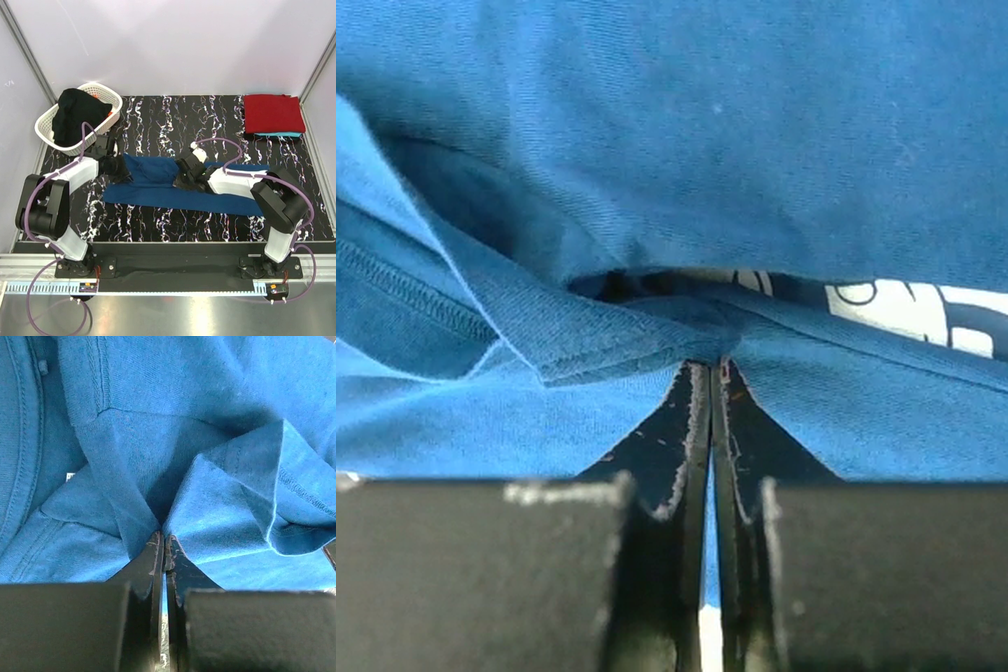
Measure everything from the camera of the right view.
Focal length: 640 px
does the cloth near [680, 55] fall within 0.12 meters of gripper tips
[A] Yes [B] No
A
